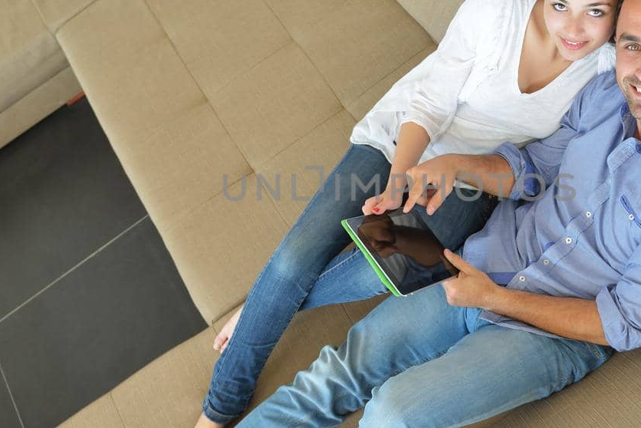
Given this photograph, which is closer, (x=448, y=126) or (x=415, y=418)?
(x=415, y=418)

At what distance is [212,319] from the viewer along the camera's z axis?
1.78m

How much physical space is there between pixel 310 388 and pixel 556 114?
2.46 feet

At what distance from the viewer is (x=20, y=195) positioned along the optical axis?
2.62 meters

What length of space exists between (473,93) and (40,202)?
160 centimetres

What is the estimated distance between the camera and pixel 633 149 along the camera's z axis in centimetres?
130

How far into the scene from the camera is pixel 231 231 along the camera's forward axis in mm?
1838

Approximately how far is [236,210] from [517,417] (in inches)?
32.5

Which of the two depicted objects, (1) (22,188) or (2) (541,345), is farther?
(1) (22,188)

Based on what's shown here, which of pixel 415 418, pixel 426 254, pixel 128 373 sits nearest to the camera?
pixel 415 418

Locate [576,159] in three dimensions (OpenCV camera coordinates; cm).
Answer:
(50, -11, 143)

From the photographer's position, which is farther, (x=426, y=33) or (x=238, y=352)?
(x=426, y=33)

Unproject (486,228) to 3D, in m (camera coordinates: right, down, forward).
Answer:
(0.35, 0.03, 1.58)

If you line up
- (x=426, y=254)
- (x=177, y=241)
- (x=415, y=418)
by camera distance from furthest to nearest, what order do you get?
(x=177, y=241), (x=426, y=254), (x=415, y=418)

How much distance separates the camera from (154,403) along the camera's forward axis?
1722mm

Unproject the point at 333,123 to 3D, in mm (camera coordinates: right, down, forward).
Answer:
(34, -228, 1896)

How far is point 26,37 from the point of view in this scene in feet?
7.64

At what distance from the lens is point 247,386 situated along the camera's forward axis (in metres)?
1.64

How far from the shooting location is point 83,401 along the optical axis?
226cm

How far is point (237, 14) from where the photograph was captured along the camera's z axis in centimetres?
211

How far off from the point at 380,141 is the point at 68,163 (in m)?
1.35

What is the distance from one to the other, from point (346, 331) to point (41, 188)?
137cm

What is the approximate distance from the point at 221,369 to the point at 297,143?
0.58m
